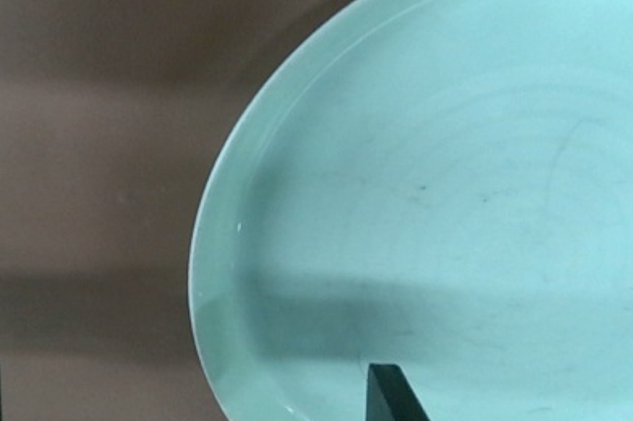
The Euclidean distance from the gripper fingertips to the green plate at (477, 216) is 9.0 cm.
